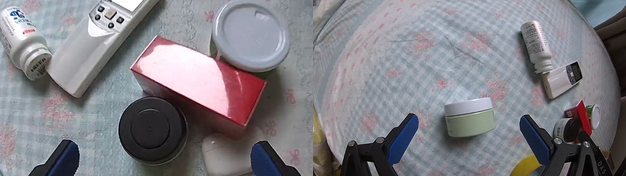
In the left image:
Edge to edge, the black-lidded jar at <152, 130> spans 5.3 cm.
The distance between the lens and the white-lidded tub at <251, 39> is 16.1 cm.
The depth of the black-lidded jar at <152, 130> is 15.6 cm.
